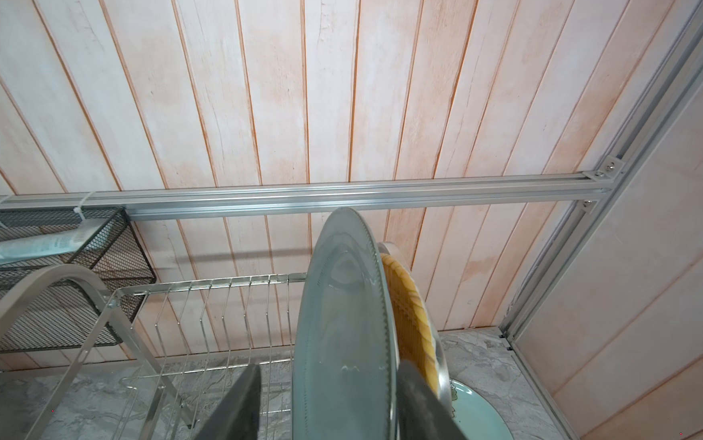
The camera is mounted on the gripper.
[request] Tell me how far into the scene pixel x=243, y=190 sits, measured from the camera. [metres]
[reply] 0.380 metres.
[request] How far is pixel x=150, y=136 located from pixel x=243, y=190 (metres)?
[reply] About 0.139 metres, straight-line.
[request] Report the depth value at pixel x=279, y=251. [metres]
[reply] The camera is 0.487 metres from pixel x=279, y=251.
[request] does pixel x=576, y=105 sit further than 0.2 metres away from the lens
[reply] yes
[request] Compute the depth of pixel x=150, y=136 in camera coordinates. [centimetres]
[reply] It's about 34.6 centimetres away.
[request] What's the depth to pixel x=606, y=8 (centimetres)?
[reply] 36.1 centimetres or so.
